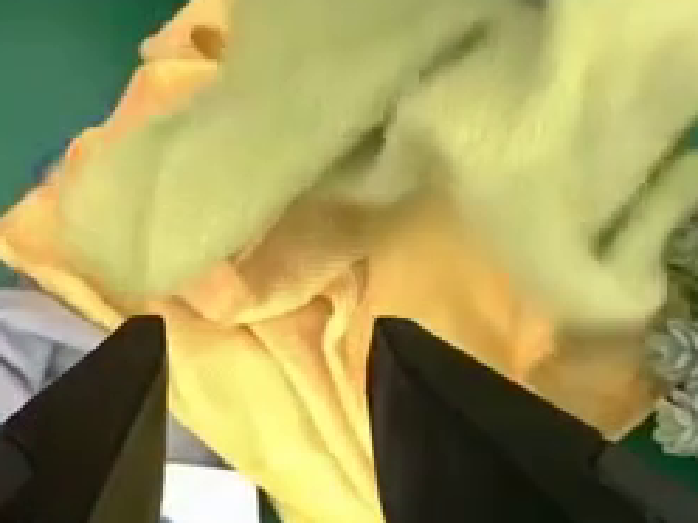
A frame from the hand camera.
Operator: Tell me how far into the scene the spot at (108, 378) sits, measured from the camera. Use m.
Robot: ~0.084 m
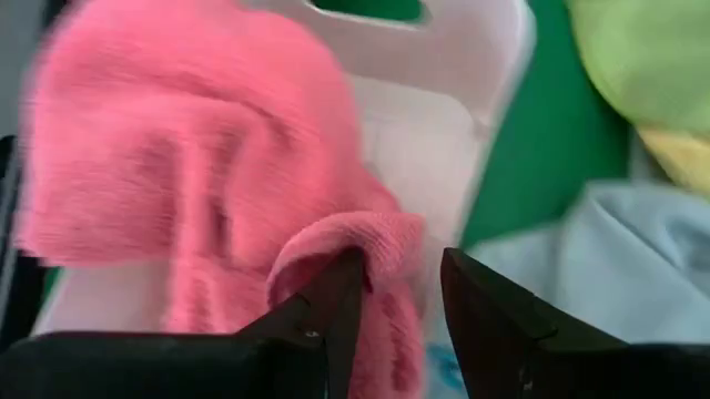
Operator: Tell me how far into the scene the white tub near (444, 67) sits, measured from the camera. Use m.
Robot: ~0.171 m
